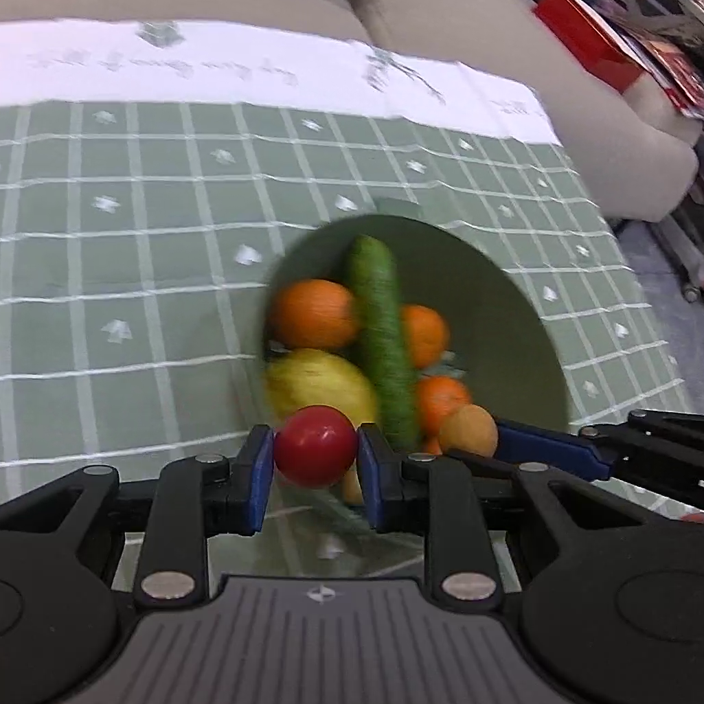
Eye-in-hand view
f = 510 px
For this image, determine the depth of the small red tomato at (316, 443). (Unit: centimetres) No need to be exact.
It's roughly 14 cm from the lens.
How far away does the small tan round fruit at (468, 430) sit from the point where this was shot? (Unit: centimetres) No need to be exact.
19 cm or so.
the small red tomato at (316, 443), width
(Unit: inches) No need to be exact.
The small red tomato at (316, 443): about 1 in.
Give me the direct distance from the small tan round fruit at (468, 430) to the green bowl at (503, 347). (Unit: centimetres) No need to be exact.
Looks like 16 cm.
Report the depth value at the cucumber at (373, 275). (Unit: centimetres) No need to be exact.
Somewhere near 30 cm.
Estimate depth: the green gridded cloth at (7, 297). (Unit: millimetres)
Roughly 274 mm.
